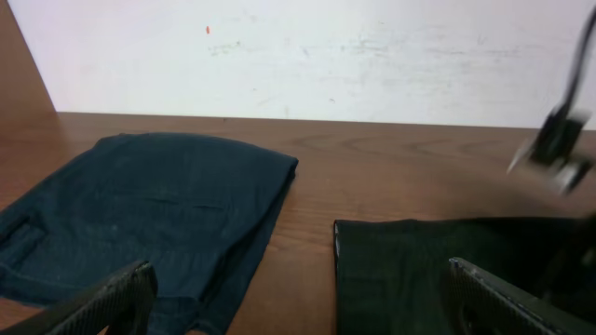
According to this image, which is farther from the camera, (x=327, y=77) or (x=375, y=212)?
(x=327, y=77)

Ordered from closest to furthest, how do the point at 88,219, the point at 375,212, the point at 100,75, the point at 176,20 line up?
1. the point at 88,219
2. the point at 375,212
3. the point at 176,20
4. the point at 100,75

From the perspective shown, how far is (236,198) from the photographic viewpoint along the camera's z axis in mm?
324

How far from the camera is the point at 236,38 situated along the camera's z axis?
0.527 meters

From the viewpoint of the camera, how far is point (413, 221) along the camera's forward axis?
1.141 ft

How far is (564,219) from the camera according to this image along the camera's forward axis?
1.151 feet

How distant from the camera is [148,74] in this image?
1.871 ft

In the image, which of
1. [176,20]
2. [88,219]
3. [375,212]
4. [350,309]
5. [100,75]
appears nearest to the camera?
[350,309]

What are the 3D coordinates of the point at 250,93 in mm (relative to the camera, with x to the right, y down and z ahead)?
(-98, -143, 578)

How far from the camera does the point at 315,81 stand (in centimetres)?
56.1

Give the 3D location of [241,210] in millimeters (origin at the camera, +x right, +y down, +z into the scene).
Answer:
(-61, 44, 313)

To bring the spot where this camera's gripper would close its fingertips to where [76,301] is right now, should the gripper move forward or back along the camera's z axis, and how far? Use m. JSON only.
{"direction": "back", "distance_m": 0.030}

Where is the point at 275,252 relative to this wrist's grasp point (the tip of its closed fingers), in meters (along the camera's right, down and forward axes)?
(-0.026, 0.054, 0.220)

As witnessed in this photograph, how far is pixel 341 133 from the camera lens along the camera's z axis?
1.844ft

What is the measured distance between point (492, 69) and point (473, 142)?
136 millimetres

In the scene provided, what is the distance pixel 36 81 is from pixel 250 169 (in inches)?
21.02

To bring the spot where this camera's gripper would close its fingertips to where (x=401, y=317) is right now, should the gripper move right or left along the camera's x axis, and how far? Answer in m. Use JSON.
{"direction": "right", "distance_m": 0.084}

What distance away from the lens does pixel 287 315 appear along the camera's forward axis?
0.256 meters

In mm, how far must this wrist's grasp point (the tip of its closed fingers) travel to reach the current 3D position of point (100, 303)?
53

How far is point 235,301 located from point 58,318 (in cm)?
22.2

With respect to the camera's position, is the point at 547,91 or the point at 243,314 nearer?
the point at 243,314

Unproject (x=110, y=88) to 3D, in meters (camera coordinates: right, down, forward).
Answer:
(-0.376, -0.156, 0.591)

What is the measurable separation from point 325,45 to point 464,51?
0.243 metres

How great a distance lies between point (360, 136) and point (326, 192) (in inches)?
7.41

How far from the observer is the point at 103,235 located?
0.277 meters

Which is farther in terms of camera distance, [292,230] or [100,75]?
[100,75]

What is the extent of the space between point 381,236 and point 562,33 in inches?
19.53
